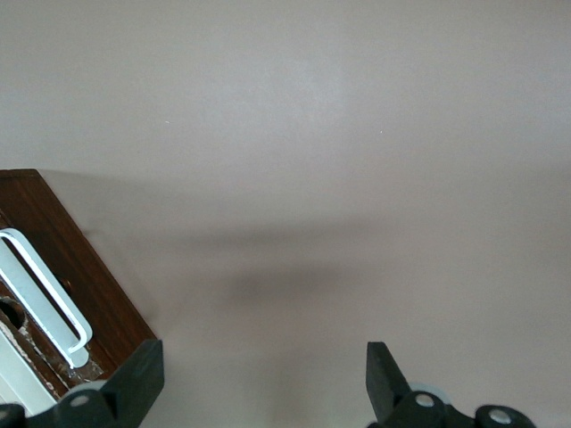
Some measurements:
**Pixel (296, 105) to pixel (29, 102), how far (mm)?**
About 406 millimetres, straight-line.

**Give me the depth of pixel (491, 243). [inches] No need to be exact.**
Its depth is about 23 inches.

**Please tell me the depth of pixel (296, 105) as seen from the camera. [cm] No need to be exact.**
The camera is 53 centimetres from pixel (296, 105).

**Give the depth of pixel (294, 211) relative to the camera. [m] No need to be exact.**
Its depth is about 0.57 metres.

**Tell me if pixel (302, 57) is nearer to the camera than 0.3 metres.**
Nope.

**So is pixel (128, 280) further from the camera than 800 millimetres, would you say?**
Nope.

